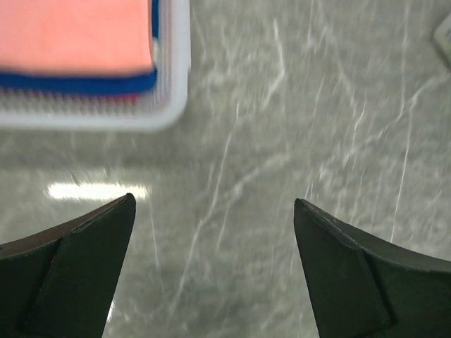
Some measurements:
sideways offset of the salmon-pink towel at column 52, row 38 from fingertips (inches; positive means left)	6.3
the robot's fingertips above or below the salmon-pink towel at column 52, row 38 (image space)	below
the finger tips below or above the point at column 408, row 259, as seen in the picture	above
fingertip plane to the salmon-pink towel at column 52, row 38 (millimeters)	177
